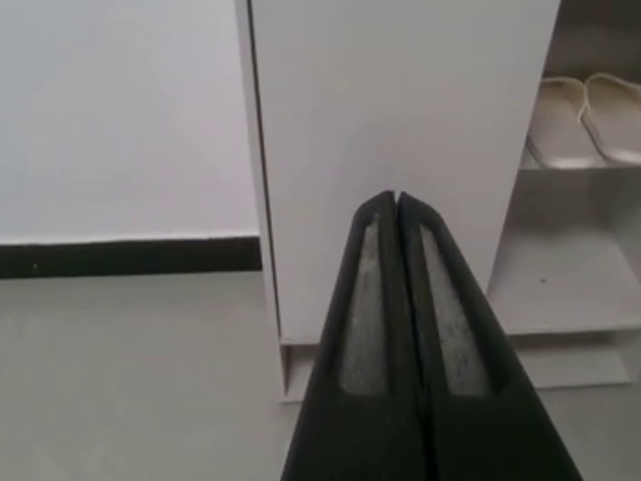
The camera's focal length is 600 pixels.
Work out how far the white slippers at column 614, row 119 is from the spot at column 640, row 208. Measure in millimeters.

roughly 148 mm

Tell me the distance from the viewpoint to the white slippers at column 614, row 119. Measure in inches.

roughly 25 in

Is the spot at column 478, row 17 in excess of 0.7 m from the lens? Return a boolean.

false

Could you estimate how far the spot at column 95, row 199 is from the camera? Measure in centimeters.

roughly 83 cm

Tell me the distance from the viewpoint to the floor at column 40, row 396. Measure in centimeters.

roughly 78 cm

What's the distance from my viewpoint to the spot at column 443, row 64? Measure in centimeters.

roughly 45 cm

